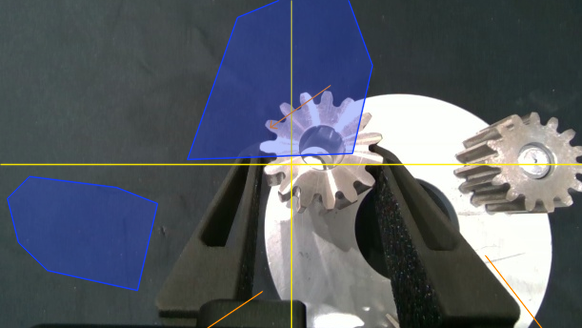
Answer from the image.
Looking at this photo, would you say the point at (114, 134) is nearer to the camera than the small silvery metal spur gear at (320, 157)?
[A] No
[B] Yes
A
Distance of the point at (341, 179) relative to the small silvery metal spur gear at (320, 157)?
16 mm
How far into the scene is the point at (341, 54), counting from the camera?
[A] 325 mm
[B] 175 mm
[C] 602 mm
B
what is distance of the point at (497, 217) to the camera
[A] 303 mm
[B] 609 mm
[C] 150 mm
C
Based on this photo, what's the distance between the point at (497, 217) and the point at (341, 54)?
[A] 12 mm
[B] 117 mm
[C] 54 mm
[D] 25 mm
B
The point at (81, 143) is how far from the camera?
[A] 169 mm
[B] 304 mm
A
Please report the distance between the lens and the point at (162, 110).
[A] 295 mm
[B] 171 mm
B
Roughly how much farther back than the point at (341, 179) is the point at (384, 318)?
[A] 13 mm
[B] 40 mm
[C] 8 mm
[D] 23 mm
B
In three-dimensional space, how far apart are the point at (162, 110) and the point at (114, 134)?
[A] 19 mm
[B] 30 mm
B
